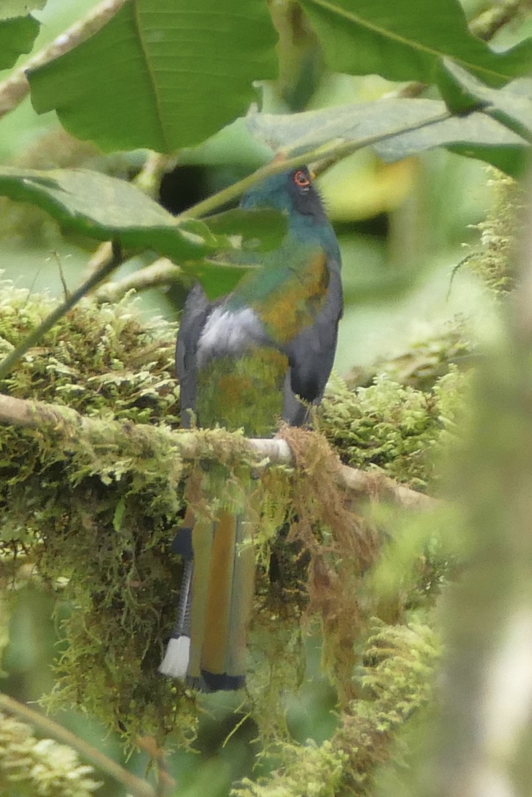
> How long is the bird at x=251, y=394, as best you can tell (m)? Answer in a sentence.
The maximum extent of the bird at x=251, y=394 is roughly 0.300 m.
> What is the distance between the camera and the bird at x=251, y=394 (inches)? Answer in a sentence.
The bird at x=251, y=394 is at a depth of 32.7 in.
